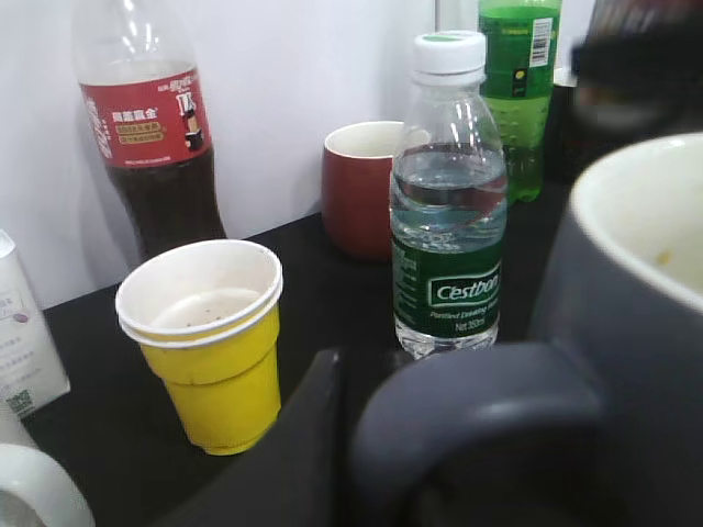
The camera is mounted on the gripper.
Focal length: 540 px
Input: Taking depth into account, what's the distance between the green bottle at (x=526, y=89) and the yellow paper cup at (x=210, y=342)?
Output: Estimated: 0.313 m.
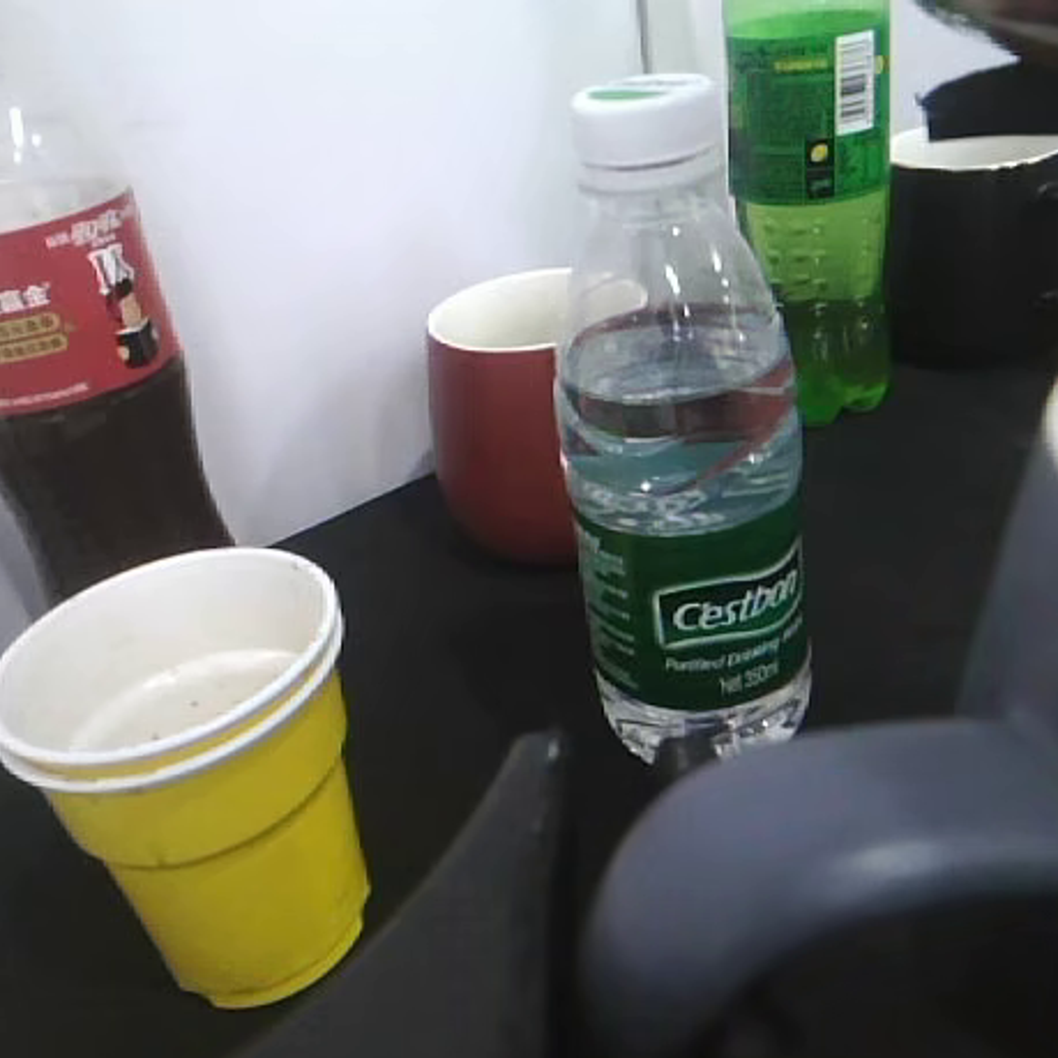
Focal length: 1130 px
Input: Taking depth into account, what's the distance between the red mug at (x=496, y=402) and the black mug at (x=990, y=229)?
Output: Estimated: 0.232 m.
